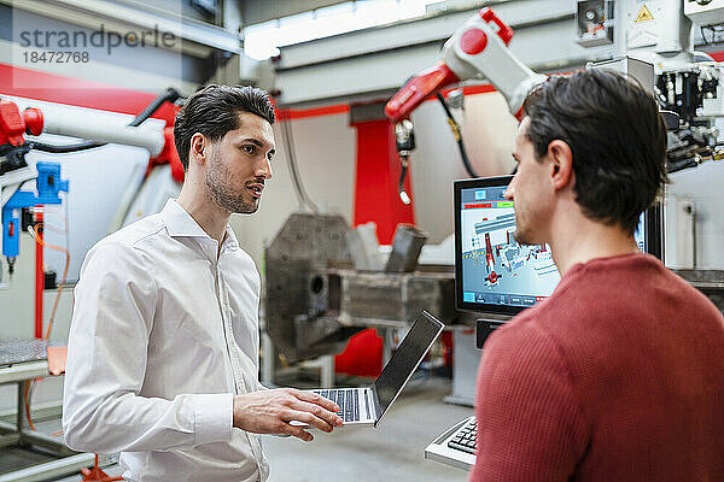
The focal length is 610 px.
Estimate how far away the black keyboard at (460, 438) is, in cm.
130.3
